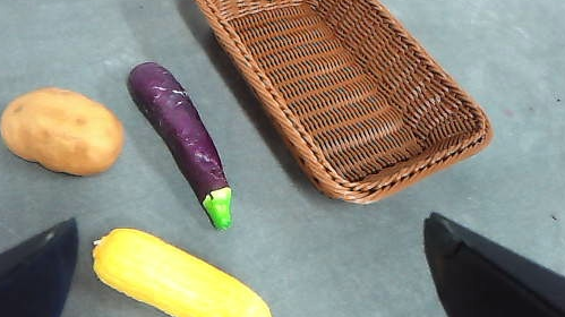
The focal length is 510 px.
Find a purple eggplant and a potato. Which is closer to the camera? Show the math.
Purple eggplant: at (160, 96), depth ≈ 44.3 cm
Potato: at (57, 128), depth ≈ 38.0 cm
Depths: 38.0 < 44.3
Answer: potato
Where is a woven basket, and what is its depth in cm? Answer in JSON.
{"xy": [371, 117], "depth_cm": 53.0}
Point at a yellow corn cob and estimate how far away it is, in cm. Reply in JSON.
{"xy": [135, 263], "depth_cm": 34.4}
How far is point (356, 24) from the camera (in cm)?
57.8
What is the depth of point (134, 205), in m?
0.417
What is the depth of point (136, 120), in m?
0.470
